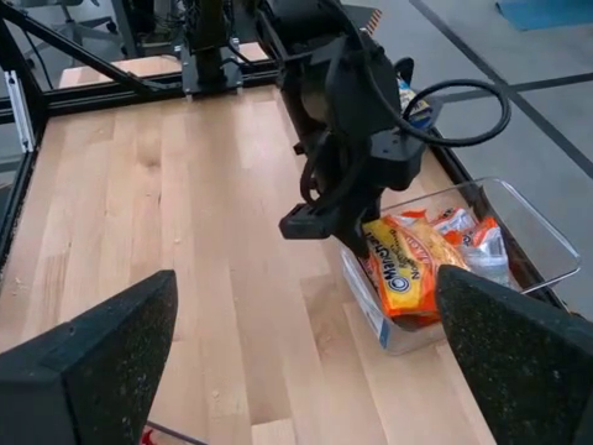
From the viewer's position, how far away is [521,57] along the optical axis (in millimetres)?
2608

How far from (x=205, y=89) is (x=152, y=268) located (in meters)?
0.440

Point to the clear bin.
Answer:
(529, 235)

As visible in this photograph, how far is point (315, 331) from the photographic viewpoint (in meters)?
0.512

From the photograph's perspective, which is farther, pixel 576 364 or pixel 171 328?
pixel 171 328

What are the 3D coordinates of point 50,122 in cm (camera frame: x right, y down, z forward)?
(-50.8, -20.5, 78.8)

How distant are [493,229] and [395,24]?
9.456 ft

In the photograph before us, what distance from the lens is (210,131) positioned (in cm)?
76.7

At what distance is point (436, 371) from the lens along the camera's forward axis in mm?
483

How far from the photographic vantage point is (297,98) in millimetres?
378

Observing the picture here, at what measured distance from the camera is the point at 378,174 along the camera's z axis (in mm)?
380

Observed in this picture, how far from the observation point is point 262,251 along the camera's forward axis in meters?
0.590

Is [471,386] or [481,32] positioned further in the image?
[481,32]

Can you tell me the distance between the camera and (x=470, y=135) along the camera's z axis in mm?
2129

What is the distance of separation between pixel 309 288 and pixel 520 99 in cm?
230.0

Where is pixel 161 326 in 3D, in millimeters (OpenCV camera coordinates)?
(-32, 25, 92)

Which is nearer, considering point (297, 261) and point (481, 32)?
point (297, 261)

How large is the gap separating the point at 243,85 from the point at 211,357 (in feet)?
1.963
